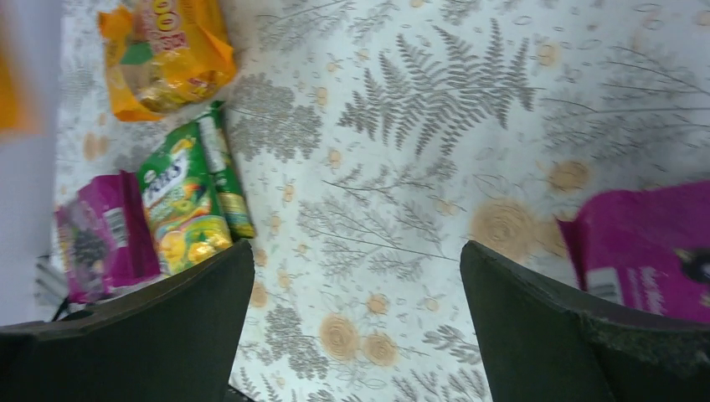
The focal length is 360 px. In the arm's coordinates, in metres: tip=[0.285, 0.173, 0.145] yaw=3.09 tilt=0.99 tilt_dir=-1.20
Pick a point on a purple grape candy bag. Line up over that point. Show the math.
Purple grape candy bag: at (637, 234)
Spot straight below the gripper: (457, 228)
Gap right in the picture ≈ 0.101 m
Gap up in the picture ≈ 0.005 m
Picture right, in the arm's axes = (cos(yaw), sin(yaw)) = (cos(3.09), sin(3.09)) = (-0.999, 0.052)
Picture up, in the arm's axes = (-sin(yaw), cos(yaw)) = (-0.052, -0.999)
Move = gap right × picture right + gap up × picture up = 0.101 × (-0.999, 0.052) + 0.005 × (-0.052, -0.999) = (-0.101, 0.000) m
Target = tip + move = (0.285, 0.173) + (-0.101, 0.000) = (0.184, 0.173) m
Length of the move = √((-0.101)² + 0.000²) = 0.101 m
Already lined up (within 0.02 m)? 0.101 ≥ 0.02, so no
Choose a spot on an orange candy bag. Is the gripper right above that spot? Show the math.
Orange candy bag: at (171, 66)
Spot straight below the gripper: (457, 228)
Gap right in the picture ≈ -0.261 m
Gap up in the picture ≈ 0.154 m
Picture right, in the arm's axes = (cos(yaw), sin(yaw)) = (cos(3.09), sin(3.09)) = (-0.999, 0.052)
Picture up, in the arm's axes = (-sin(yaw), cos(yaw)) = (-0.052, -0.999)
Move = gap right × picture right + gap up × picture up = -0.261 × (-0.999, 0.052) + 0.154 × (-0.052, -0.999) = (0.253, -0.167) m
Target = tip + move = (0.285, 0.173) + (0.253, -0.167) = (0.538, 0.006) m
Length of the move = √(0.253² + (-0.167)²) = 0.303 m
Lined up (within 0.02 m)? 0.303 ≥ 0.02, so no
